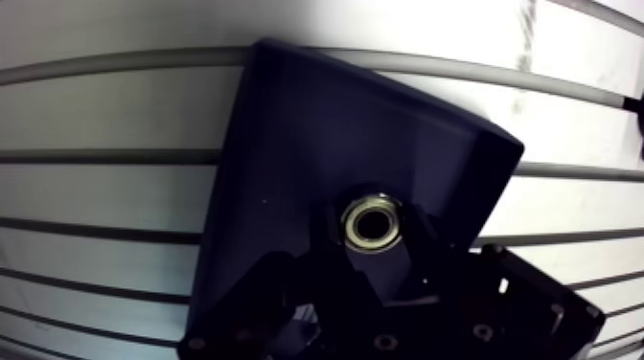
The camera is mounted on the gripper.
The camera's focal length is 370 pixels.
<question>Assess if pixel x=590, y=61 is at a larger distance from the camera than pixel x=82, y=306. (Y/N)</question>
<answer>N.</answer>
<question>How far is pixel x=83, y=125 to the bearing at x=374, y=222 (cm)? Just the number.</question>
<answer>16</answer>
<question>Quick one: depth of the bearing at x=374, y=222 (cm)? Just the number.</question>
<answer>18</answer>
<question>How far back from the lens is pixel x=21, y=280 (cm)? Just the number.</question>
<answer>22</answer>
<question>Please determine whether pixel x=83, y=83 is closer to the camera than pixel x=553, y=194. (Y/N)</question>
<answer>Y.</answer>
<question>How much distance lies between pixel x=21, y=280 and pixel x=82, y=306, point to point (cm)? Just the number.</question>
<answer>6</answer>
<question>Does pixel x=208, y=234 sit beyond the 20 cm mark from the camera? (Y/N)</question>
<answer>N.</answer>
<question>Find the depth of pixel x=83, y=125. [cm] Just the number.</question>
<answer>17</answer>
